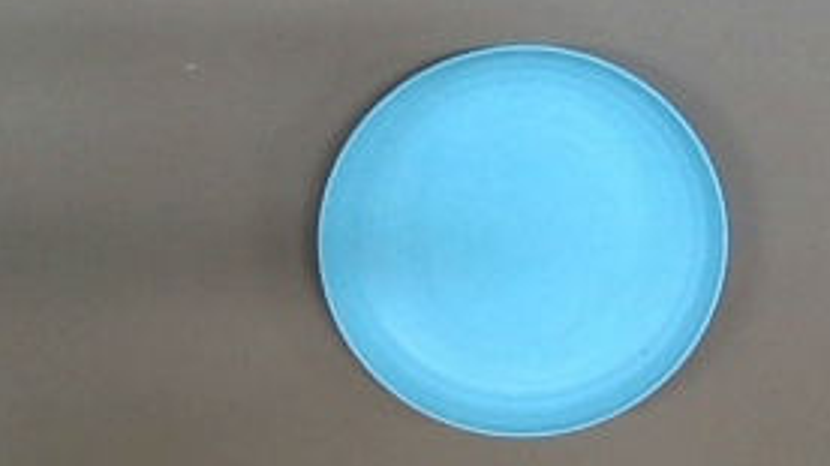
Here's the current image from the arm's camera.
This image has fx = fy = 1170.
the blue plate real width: 202mm
